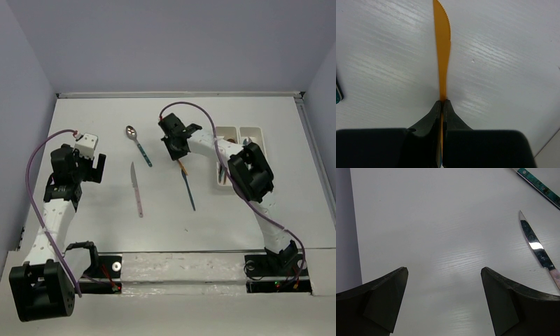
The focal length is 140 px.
<question>I want to know how far the orange knife at pixel (442, 52) is from the camera. Reply in plain English.</question>
<answer>Around 13.2 centimetres.</answer>
<question>If I'm looking through this camera, how far away is the surface at (450, 76)? Reply in plain English.</question>
<answer>14.2 centimetres or so.</answer>
<question>Depth estimate for the surface at (365, 122), please. Reply in plain English.</question>
<answer>It's roughly 15.4 centimetres from the lens.</answer>
<question>Next: depth of the surface at (488, 112) minus depth of the surface at (374, 28). Reply in plain English.</question>
<answer>Close to 3.9 centimetres.</answer>
<question>depth of the surface at (370, 89)
Reply in plain English.</question>
<answer>14.0 centimetres from the camera.</answer>
